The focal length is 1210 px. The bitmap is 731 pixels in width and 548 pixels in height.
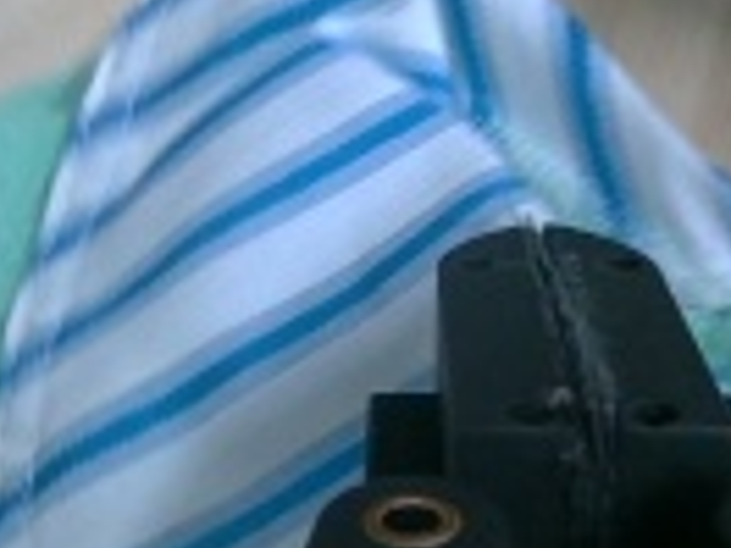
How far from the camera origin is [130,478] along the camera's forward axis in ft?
0.42

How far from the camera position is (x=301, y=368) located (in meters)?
0.13

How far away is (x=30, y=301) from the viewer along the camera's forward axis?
0.488ft

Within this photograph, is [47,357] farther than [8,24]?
No

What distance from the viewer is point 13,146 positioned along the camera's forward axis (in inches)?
6.59

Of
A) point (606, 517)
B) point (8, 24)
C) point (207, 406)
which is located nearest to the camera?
point (606, 517)

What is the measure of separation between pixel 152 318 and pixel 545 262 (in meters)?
0.05

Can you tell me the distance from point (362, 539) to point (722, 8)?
0.16 m

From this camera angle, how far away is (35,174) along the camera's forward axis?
16.6 cm

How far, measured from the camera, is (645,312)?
9.2 cm

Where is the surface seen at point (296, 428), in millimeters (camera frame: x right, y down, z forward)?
(-7, 16, 128)

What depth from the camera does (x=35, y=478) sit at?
0.424 feet

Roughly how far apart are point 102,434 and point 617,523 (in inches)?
2.72

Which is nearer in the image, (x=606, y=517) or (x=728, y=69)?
(x=606, y=517)

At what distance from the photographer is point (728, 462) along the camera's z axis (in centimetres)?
7.7

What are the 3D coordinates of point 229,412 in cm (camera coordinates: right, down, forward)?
(-1.4, 1.5, 12.9)
